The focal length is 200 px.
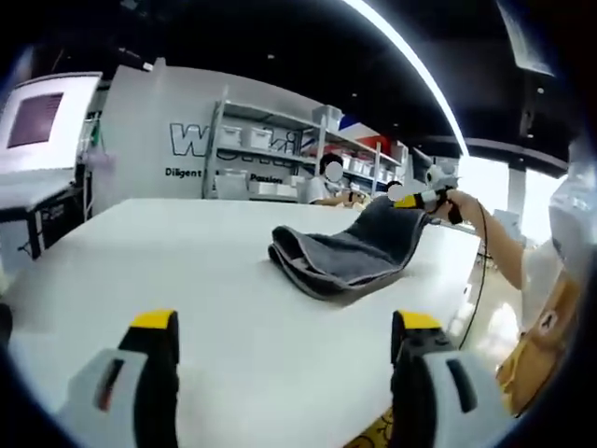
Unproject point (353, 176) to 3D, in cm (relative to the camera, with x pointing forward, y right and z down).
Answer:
(403.0, 127.6, -101.2)

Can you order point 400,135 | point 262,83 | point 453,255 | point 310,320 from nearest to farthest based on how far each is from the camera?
point 310,320 < point 453,255 < point 262,83 < point 400,135

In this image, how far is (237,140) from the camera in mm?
2141

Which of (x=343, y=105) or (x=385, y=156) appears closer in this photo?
(x=343, y=105)

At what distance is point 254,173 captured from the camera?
2.925 meters

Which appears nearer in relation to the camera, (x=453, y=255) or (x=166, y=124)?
(x=453, y=255)

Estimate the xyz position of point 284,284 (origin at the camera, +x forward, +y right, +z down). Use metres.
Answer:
(0.275, -0.013, 0.087)

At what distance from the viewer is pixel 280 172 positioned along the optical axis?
317.2 centimetres

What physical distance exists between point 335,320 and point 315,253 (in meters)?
0.137

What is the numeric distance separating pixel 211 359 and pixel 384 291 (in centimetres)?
25.8

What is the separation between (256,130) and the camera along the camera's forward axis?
6.898 feet

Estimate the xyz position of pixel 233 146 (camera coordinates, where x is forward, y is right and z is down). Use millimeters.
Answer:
(2077, -701, -900)

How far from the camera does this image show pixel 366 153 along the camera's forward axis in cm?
389.3

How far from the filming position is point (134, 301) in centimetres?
15.9

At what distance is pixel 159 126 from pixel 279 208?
2277mm

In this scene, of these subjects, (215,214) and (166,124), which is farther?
(166,124)

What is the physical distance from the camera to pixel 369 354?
0.479 feet

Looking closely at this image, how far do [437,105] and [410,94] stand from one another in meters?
0.709

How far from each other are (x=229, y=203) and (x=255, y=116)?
195.9 cm

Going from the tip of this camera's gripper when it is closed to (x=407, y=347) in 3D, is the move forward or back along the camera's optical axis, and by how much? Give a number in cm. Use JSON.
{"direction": "back", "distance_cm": 6.3}

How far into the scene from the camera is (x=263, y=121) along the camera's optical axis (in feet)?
8.879

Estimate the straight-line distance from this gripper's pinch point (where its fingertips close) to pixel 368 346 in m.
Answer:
0.110

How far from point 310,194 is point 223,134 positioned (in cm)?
125.1

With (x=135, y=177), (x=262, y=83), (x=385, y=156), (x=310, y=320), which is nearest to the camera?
(x=310, y=320)

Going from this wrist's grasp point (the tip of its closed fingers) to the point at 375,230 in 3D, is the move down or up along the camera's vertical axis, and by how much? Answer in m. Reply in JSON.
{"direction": "up", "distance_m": 0.036}

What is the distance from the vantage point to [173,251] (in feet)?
1.043

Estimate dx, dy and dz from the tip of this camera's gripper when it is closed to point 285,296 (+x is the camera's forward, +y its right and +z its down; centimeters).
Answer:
(11.8, -0.8, 4.3)
